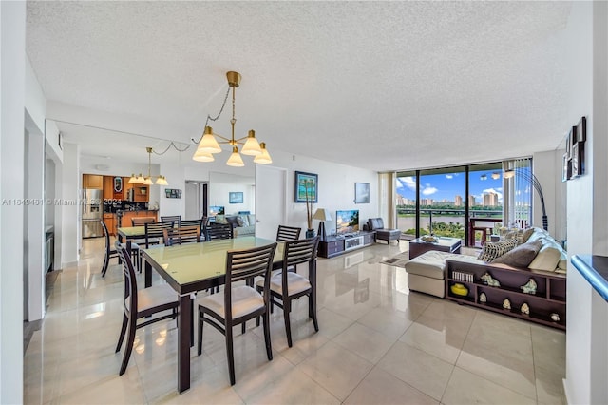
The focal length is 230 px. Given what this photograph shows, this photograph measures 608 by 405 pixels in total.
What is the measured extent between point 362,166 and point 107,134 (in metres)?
5.97

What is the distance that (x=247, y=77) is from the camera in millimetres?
2018

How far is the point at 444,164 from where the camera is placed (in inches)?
258

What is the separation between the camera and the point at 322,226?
5.57 metres

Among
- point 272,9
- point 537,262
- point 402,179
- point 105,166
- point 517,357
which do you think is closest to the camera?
point 272,9

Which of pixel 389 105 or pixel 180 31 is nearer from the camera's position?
pixel 180 31

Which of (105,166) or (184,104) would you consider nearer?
(184,104)

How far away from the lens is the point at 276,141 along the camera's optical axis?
416 centimetres

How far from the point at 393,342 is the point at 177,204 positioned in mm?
3654

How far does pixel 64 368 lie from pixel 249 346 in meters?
1.38

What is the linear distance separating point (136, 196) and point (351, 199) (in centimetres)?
528

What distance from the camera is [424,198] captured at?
749 cm

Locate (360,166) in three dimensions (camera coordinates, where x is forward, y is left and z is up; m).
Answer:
(7.06, -1.75, 1.10)

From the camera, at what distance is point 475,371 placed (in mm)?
1779

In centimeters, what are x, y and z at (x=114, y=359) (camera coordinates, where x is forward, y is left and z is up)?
(185, 153, -127)

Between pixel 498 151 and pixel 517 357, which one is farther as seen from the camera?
pixel 498 151

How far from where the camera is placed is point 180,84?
214 cm

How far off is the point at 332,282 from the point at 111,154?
4027mm

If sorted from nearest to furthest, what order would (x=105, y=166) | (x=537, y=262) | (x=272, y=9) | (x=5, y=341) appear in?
(x=5, y=341) → (x=272, y=9) → (x=537, y=262) → (x=105, y=166)

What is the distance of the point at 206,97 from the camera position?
241cm

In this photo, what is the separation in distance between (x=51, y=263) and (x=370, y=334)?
5057 mm

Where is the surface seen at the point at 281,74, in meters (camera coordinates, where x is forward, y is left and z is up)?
(1.98, 0.19, 1.11)

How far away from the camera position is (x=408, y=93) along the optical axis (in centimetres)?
232
